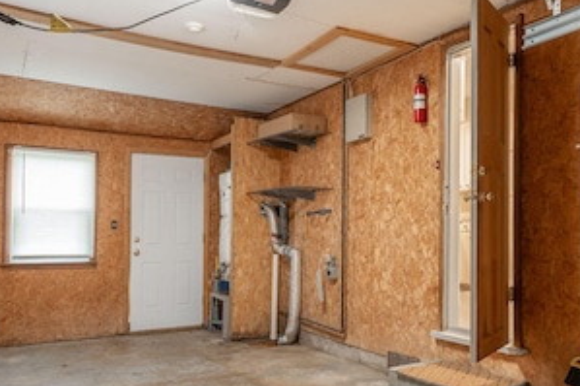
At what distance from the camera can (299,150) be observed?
591 centimetres

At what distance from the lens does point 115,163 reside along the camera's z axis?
20.7ft

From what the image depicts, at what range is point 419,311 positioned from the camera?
4.05m

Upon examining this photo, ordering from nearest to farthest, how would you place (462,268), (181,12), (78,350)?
(181,12) → (462,268) → (78,350)

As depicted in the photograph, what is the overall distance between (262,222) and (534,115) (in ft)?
11.2

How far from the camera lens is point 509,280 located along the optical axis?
3221mm

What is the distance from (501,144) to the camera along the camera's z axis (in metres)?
3.15

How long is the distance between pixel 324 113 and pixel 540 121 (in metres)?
2.50

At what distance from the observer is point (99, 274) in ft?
20.1

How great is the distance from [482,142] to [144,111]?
4.11 metres

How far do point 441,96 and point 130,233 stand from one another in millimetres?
3953

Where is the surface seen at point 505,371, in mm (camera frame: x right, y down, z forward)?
(1368, 1132, 3293)

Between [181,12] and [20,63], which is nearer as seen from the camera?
[181,12]

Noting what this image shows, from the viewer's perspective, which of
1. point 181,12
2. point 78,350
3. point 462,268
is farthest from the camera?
point 78,350

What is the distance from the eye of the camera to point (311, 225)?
5582mm

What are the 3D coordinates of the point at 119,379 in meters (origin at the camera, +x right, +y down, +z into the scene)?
(-1.33, 1.47, 4.25)

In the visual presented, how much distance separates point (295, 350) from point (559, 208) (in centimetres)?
303

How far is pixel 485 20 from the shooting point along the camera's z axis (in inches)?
114

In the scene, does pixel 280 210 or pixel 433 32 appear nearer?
pixel 433 32

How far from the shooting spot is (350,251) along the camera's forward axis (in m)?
4.94

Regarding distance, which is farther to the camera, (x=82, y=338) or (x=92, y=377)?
(x=82, y=338)

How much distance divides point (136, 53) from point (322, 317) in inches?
115

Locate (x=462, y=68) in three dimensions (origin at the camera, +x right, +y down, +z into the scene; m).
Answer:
(1.32, -0.93, 4.07)
